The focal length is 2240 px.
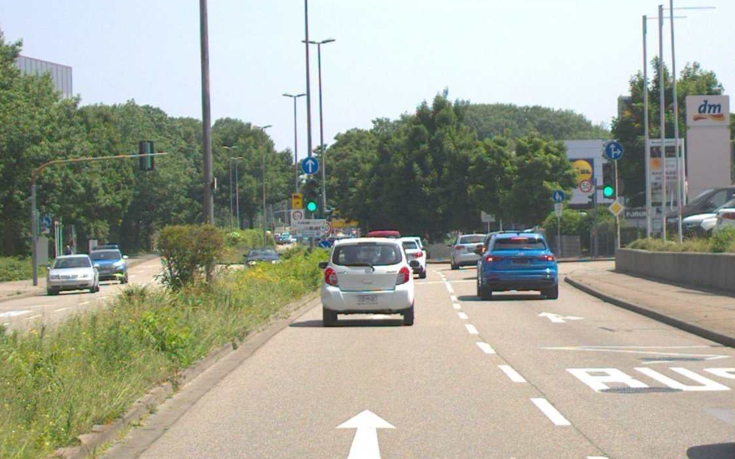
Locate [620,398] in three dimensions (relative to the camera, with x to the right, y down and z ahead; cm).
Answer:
(242, 161, 2141)

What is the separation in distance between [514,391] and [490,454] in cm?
640

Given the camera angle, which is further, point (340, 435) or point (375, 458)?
point (340, 435)

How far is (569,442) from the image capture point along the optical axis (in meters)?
16.9

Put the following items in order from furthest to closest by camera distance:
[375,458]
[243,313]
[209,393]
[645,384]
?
[243,313] → [645,384] → [209,393] → [375,458]

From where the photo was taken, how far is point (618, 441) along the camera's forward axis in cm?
1701

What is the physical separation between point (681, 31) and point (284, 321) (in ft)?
97.0

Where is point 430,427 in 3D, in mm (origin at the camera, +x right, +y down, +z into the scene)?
(515, 1595, 18183)

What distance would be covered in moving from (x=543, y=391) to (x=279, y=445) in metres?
6.15

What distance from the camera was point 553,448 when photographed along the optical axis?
16.6 meters

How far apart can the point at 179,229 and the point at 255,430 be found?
1818cm

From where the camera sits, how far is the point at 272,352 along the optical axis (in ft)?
97.7

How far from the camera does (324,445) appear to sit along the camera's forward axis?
16.6 m

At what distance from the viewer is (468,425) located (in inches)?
726

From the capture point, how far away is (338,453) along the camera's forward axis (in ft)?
52.5

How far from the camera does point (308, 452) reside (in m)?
16.2

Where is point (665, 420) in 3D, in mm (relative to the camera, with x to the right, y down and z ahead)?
(2554, 1620, 19125)

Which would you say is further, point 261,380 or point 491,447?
point 261,380

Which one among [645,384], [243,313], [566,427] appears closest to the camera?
[566,427]

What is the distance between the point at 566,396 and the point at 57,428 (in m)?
9.16

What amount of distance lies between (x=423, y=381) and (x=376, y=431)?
608 cm

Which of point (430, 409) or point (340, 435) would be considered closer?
point (340, 435)

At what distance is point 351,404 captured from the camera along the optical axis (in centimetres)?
2045
